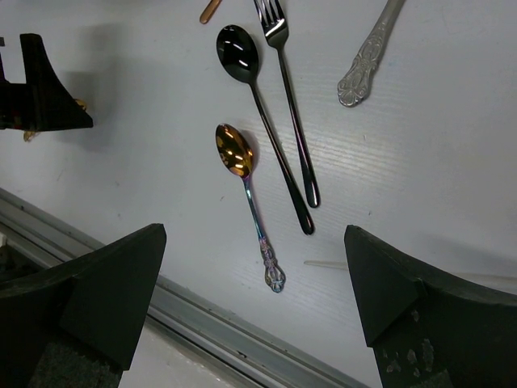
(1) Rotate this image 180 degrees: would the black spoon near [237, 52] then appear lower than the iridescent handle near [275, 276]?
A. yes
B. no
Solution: A
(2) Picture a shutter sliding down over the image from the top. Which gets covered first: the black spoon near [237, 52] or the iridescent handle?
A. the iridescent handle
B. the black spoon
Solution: B
